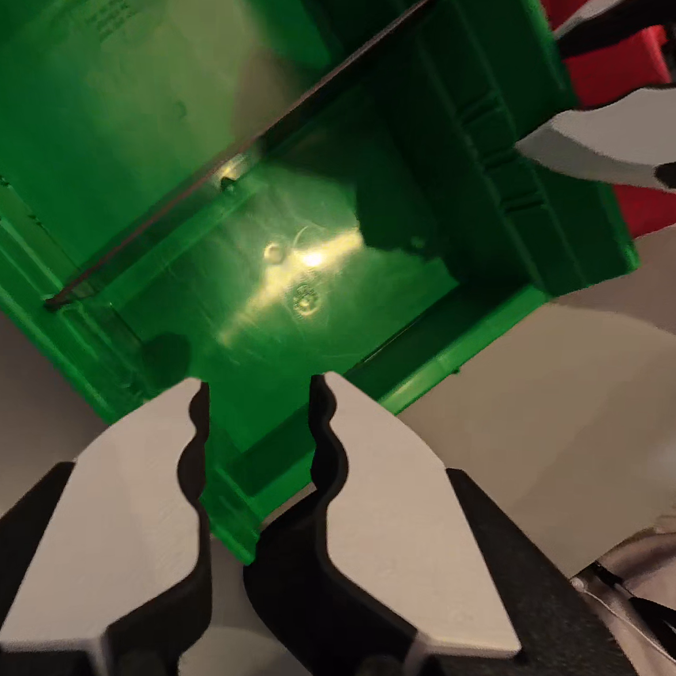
> I'd like the distance from the camera to the spot at pixel (206, 11).
1. 20.1in
2. 40.9in
3. 9.9in
3
> How far into the scene is the spot at pixel (669, 623), counting from the camera?
1. 25.0in
2. 13.0in
2
> Depth to the spot at pixel (500, 39), please.
1. 16.9in
2. 3.9in
3. 8.1in
4. 1.9in
3
> Next: the spot at pixel (304, 582) or the spot at pixel (129, 583), which is closer to the camera?
1. the spot at pixel (129, 583)
2. the spot at pixel (304, 582)
1
> depth of the spot at pixel (131, 398)
1. 13.5in
2. 7.4in
2
> please estimate depth for the spot at pixel (25, 514)
1. 1.4in
2. 2.7in
3. 10.1in
4. 5.2in
2
> Between the spot at pixel (206, 11) and the spot at pixel (304, 582), what's the distance?
1. 7.5in
2. 12.8in
3. 22.0in
2
